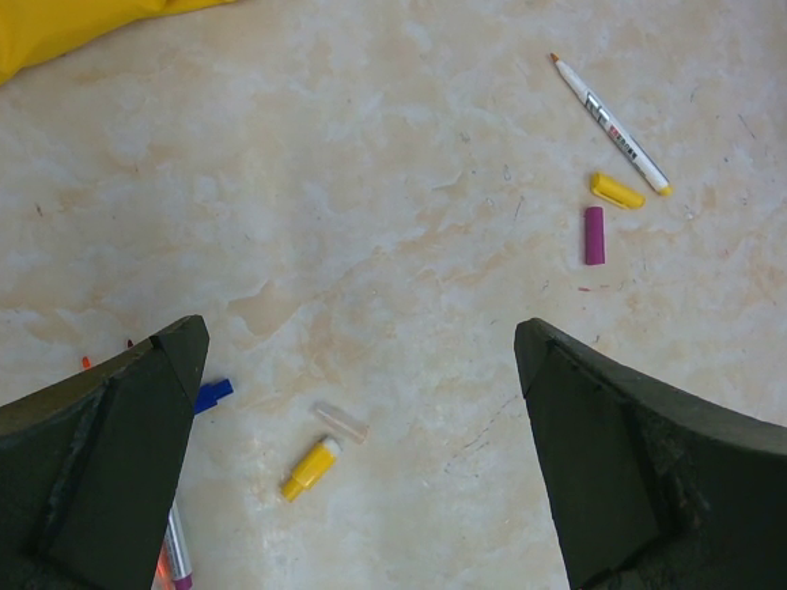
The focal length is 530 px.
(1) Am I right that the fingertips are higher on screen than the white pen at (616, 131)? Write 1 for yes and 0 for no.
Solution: 0.
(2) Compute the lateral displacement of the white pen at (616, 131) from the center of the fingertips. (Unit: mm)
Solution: Approximately 187 millimetres to the right.
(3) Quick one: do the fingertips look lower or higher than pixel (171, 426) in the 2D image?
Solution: The fingertips are higher in the 2D image.
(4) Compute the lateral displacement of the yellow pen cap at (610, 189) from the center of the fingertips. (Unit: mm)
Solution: Approximately 176 millimetres to the right.
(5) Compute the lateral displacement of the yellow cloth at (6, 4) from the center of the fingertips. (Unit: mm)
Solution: Approximately 180 millimetres to the left.
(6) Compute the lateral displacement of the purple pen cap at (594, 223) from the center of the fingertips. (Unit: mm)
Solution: Approximately 162 millimetres to the right.
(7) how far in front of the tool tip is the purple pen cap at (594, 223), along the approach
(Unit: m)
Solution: Still 0.180 metres.
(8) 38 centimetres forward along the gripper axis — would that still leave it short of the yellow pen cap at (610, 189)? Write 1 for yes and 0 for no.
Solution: 0
